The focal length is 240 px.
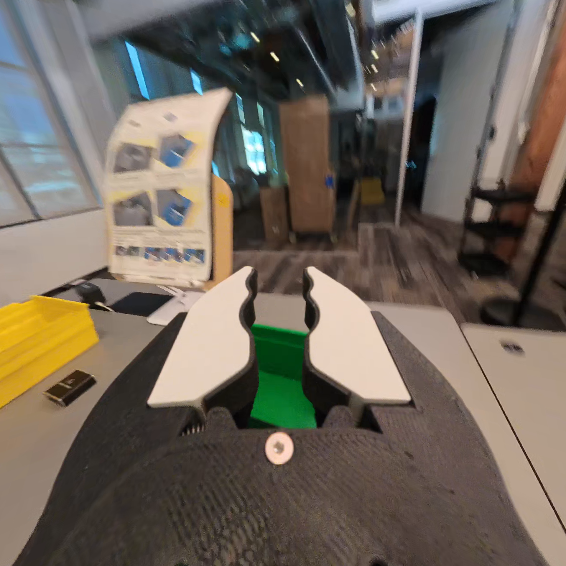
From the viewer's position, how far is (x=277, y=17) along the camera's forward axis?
322.1 cm

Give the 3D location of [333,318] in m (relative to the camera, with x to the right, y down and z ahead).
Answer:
(0.019, 0.014, 0.091)

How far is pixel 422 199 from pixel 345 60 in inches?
134.12

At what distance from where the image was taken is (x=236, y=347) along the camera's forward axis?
0.079 meters

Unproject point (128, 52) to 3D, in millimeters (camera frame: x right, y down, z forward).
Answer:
(-2222, -3321, 3418)

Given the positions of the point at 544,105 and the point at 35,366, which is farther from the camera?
the point at 544,105

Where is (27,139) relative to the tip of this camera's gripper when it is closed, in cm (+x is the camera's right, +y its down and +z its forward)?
(-262.2, -147.1, 229.7)

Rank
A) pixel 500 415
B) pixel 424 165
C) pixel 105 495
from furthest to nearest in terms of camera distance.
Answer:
pixel 424 165, pixel 500 415, pixel 105 495

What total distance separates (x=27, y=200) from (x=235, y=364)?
364.5 cm

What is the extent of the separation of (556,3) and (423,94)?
136.2 cm

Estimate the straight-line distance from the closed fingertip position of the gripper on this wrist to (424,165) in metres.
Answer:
5.149

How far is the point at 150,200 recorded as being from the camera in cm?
52.6

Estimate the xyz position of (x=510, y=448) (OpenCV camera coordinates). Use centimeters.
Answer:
(29.5, 21.5, 30.8)

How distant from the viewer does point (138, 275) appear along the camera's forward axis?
0.553 meters

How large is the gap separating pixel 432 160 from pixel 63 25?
4923 millimetres

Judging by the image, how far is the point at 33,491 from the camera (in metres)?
0.309

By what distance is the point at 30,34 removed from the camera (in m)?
2.345

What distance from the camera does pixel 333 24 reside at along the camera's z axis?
142.30 inches

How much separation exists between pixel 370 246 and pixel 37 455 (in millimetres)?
3132

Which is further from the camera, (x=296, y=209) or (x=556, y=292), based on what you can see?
(x=296, y=209)

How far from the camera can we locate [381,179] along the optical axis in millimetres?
4344

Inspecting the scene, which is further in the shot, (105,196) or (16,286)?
(16,286)

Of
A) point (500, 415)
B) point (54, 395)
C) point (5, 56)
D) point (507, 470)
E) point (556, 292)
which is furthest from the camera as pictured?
point (5, 56)

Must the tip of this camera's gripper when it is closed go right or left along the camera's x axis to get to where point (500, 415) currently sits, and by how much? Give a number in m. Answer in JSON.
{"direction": "right", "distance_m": 0.318}

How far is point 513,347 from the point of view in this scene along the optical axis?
493 mm

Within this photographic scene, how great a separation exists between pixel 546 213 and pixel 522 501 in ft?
16.478

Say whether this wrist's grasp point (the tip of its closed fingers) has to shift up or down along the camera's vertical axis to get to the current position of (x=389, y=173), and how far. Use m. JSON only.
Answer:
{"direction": "up", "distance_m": 1.985}
